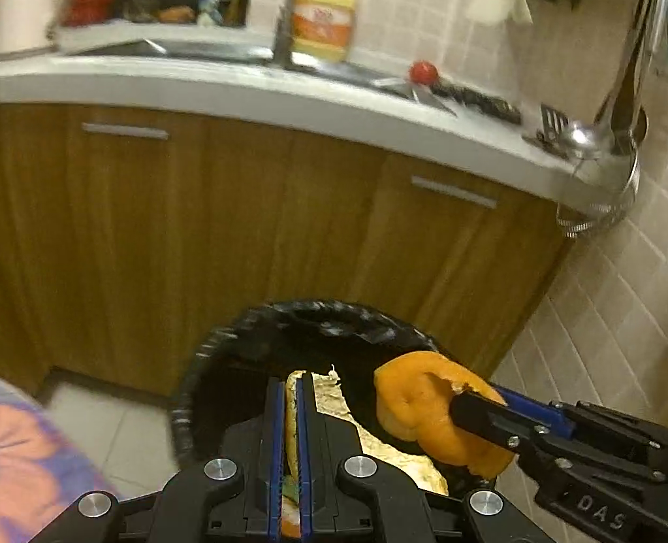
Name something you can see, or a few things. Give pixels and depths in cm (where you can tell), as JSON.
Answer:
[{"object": "pale orange peel", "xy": [332, 400]}, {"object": "kitchen counter", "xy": [175, 86], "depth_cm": 46.9}, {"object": "black-lined trash bin", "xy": [194, 380], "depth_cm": 28.7}]

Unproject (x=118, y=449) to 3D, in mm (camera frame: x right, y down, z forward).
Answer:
(-525, 441, 818)

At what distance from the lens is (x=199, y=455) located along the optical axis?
240mm

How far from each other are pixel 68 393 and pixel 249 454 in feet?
3.615

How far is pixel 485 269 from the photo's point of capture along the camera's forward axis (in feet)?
2.152

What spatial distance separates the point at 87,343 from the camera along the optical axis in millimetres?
784

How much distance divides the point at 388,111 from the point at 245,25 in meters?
0.665

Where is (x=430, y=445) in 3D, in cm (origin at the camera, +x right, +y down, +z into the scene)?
(4.8, 8.3, 17.8)

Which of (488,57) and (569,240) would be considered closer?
(569,240)

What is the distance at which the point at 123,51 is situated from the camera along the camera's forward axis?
67.3 cm

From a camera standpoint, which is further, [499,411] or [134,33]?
[134,33]

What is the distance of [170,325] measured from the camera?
0.738m

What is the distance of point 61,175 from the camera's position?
21.38 inches

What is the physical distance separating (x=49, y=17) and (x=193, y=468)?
911 mm

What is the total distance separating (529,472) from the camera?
5.10 inches

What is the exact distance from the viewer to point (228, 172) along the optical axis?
1.825ft

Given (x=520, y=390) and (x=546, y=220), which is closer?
(x=546, y=220)

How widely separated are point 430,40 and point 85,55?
831 mm
